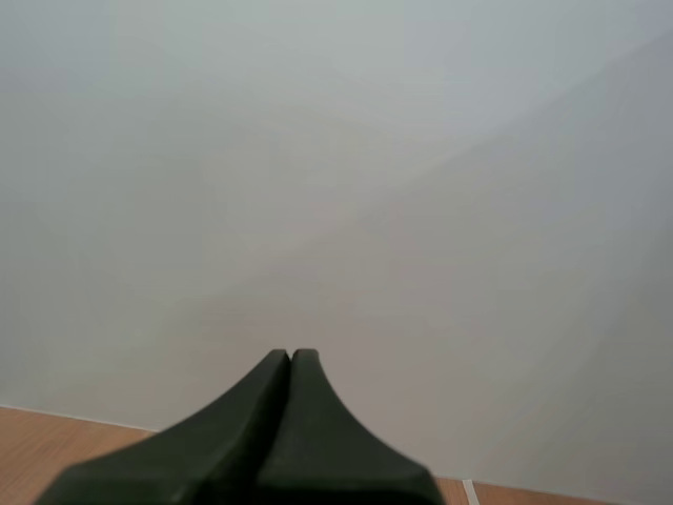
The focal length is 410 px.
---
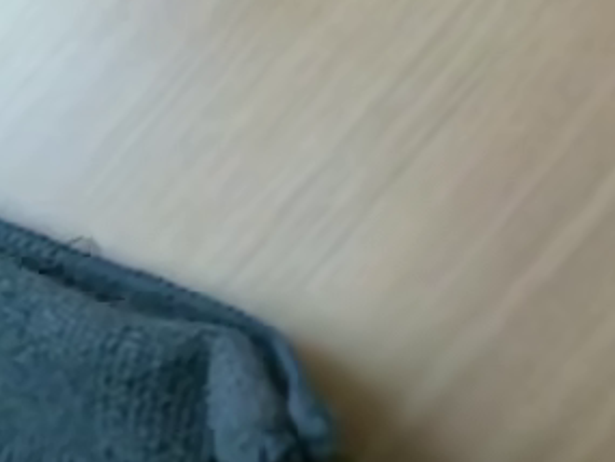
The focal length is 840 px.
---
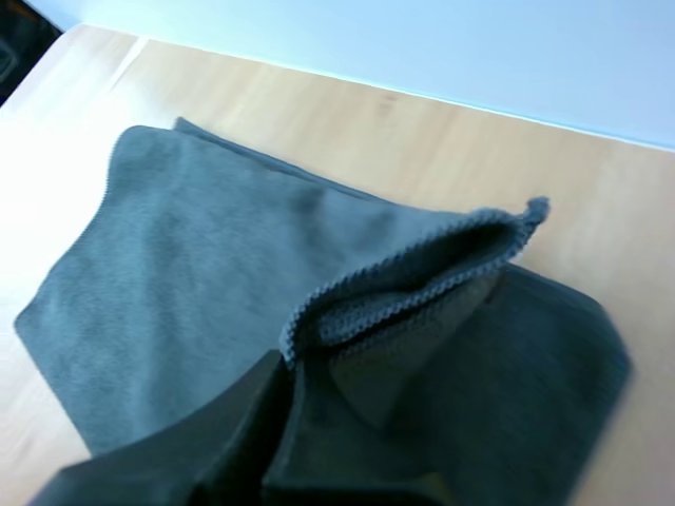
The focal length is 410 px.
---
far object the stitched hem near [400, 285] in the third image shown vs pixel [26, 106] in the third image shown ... pixel [26, 106] in the third image shown
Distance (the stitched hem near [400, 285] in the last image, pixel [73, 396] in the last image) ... 24.2cm
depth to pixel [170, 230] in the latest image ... 28.6cm
